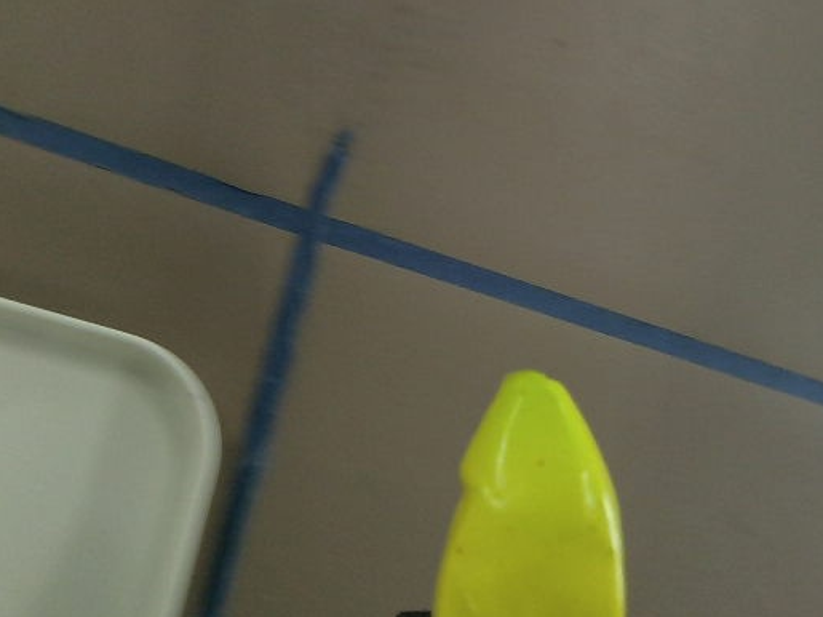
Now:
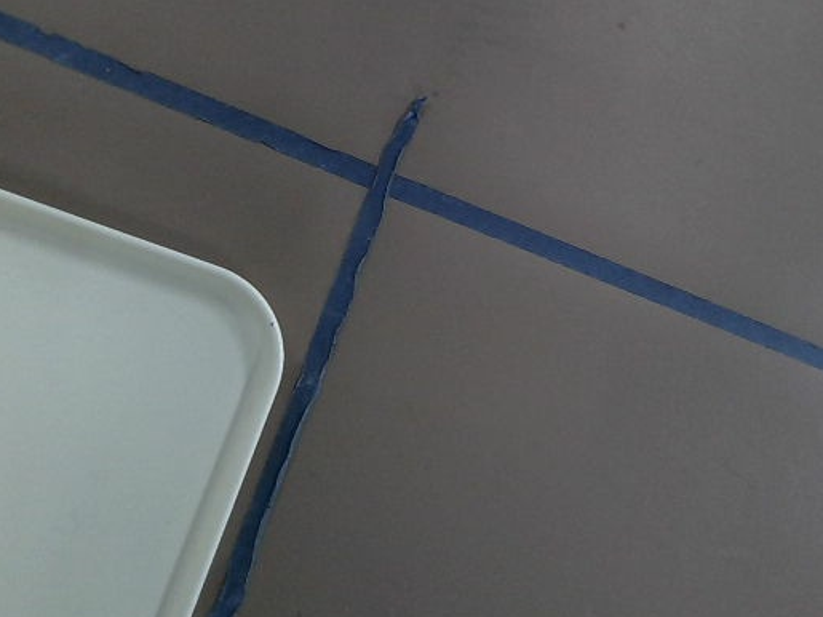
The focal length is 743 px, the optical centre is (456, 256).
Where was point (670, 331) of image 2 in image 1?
[652, 375]
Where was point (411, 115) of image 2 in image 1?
[336, 150]
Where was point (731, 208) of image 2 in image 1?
[707, 233]
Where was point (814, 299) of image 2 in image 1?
[809, 328]
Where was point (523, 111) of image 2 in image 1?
[468, 139]
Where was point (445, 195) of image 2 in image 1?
[384, 237]
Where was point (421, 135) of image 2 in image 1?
[353, 171]
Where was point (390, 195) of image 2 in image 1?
[322, 240]
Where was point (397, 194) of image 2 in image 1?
[329, 238]
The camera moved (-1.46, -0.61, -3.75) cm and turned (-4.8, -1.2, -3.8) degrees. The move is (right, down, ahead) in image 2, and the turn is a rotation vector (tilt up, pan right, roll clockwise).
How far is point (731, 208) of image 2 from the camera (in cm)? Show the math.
Match in image 1: (707, 233)
Lens distortion: small
Corrected for the turn = (707, 233) rotated by (4.8, 1.2, 3.8) degrees = (729, 188)
Disparity in y = 188 − 208 = -20 px
Pixels from centre = 188 − 256 = -68 px
Depth = (focal length × move down − pixels from centre × move ahead) / disparity = (743 × (-0.61) − (-68) × (-3.75)) / (-20) = (-453.23 − 255) / (-20) = -708.23 / (-20) = 35.4 cm
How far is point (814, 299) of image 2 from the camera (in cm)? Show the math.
Match in image 1: (809, 328)
Lens distortion: small
Corrected for the turn = (809, 328) rotated by (4.8, 1.2, 3.8) degrees = (823, 290)
Disparity in x = 823 − 814 = 9 px, too small to triangulate
Estimated depth ≈ 35.6 cm
